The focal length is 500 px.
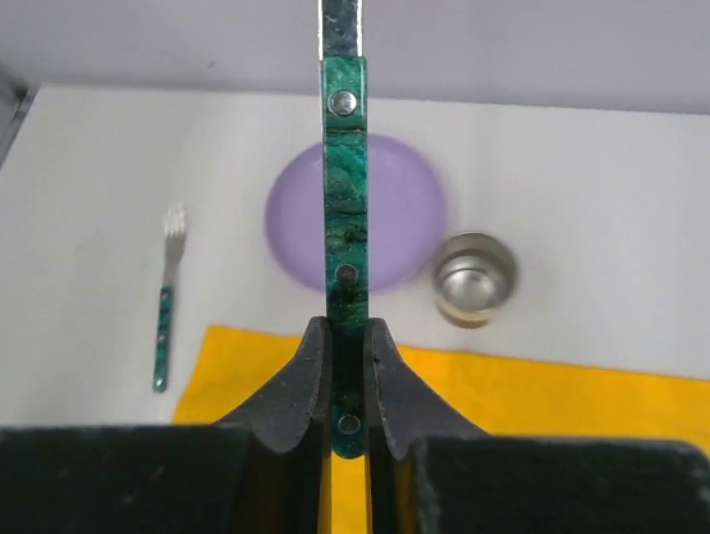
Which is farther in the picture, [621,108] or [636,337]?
[621,108]

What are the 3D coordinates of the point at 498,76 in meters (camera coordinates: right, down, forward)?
(0.165, -0.220, 0.569)

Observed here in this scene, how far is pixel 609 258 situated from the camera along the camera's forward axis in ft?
1.68

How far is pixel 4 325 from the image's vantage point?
1.933 ft

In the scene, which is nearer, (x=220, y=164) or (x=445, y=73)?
(x=445, y=73)

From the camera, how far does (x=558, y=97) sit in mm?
584

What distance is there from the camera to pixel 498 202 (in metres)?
0.55

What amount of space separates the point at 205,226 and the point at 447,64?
0.34 m

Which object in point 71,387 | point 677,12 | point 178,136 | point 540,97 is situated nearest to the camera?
point 677,12

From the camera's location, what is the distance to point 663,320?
48.0cm

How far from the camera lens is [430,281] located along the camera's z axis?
1.736ft

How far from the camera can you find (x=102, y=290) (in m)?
0.59

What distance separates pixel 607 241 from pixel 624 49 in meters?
0.20

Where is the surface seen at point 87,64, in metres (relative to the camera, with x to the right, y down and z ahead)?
(-0.364, -0.276, 0.680)

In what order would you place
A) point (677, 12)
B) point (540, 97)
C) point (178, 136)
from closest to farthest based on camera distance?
point (677, 12)
point (540, 97)
point (178, 136)

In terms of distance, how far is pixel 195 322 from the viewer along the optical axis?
555 millimetres

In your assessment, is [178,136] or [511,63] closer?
[511,63]

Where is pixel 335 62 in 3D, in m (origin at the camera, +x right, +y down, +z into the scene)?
(-0.004, -0.048, 0.117)

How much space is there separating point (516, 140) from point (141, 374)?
49.6 cm

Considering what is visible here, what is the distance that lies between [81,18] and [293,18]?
269mm

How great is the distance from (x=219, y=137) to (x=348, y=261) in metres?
0.57

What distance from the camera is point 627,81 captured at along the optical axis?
54.3 cm

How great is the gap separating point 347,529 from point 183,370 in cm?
23.2
